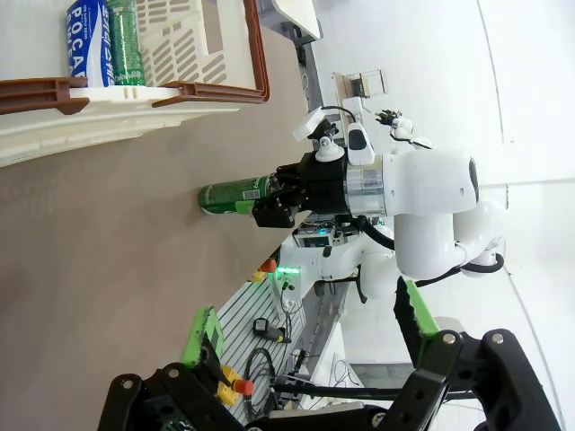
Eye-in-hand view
- Give me the range from the camera to point column 52, row 143.
- 8.3 inches
- Give me the range from the camera to point column 502, row 134.
- 136.1 inches
- Give me the range from the camera to the basket at column 135, row 99.
- 6.6 inches
